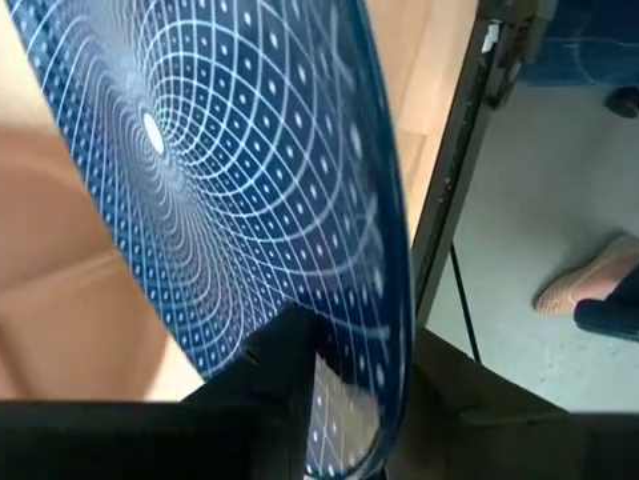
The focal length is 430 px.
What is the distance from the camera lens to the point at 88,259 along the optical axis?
0.24 metres

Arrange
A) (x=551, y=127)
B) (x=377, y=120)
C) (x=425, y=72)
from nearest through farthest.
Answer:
(x=377, y=120)
(x=425, y=72)
(x=551, y=127)

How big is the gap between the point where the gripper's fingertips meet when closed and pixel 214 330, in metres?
0.06

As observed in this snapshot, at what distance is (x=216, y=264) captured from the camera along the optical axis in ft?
0.46

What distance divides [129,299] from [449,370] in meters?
0.22

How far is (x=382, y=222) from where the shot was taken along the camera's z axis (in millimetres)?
69

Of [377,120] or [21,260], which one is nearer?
[377,120]

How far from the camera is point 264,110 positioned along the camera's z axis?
92 mm

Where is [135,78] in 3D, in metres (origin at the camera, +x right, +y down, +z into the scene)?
(-0.065, -0.057, 0.146)

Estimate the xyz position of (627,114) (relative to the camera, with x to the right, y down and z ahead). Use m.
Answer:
(0.581, -0.238, 0.857)

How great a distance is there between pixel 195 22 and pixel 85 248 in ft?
0.60

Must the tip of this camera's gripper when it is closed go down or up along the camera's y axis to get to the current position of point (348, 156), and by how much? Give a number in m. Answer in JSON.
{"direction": "up", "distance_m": 0.034}

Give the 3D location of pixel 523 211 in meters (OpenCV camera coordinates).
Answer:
(0.416, -0.058, 0.914)

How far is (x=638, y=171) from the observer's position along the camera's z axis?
2.942ft

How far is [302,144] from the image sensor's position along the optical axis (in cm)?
8.4

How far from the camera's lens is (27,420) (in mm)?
32

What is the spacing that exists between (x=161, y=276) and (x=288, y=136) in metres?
0.12

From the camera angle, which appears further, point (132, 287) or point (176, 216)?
point (132, 287)

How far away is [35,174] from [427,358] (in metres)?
0.24

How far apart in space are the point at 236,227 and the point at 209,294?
4.0 cm

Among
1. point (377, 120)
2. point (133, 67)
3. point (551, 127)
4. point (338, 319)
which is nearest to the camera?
point (377, 120)

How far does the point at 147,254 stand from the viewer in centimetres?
18.6

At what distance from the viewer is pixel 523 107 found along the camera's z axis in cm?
86.4

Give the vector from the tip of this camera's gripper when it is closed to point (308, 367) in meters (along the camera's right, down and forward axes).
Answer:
(-0.004, 0.003, -0.032)

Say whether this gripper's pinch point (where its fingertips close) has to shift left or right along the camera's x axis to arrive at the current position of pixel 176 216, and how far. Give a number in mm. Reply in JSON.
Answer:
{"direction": "left", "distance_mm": 55}

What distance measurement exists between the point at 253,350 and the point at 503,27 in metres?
0.19

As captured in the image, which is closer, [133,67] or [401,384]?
[401,384]
